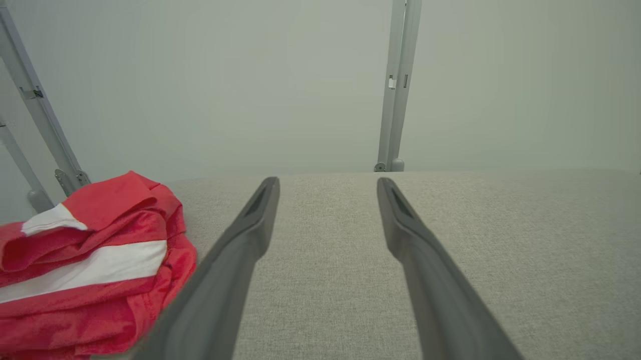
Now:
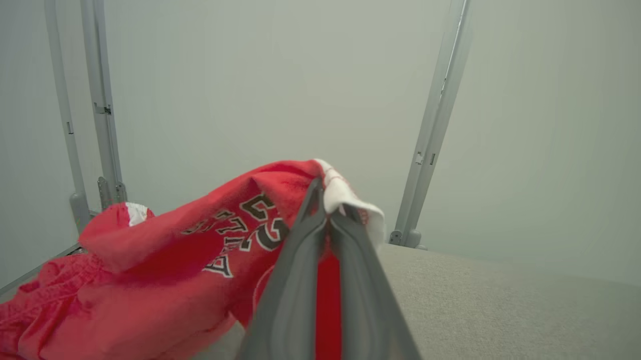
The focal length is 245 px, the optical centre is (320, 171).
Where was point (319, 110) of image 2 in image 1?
[276, 45]
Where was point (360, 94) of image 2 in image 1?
[317, 17]
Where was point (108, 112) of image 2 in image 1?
[39, 95]
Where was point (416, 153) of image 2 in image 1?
[388, 77]
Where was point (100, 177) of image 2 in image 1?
[56, 170]
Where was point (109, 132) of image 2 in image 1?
[48, 118]
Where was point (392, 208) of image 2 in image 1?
[371, 140]
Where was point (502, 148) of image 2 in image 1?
[474, 55]
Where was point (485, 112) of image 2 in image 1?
[453, 17]
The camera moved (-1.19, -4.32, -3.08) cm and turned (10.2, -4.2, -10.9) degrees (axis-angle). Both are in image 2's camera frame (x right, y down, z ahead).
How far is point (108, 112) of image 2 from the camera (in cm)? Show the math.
In image 1: (39, 95)
Lens distortion: too large to triangulate
Depth by eye ≈ 77.6 cm
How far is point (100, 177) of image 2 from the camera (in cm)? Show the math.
In image 1: (56, 170)
Lens distortion: too large to triangulate
Depth by eye ≈ 81.6 cm
